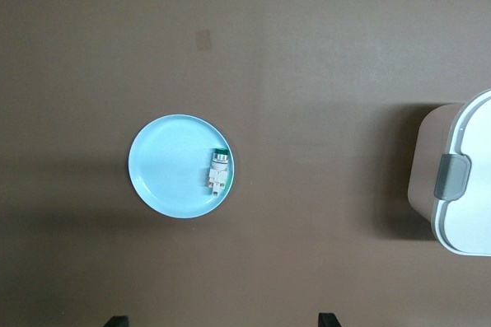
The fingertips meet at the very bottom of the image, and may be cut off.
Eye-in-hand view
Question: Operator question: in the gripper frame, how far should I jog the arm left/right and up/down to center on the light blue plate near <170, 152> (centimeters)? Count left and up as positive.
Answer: (+12.3, +11.2)

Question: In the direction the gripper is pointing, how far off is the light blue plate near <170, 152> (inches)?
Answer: 16.3

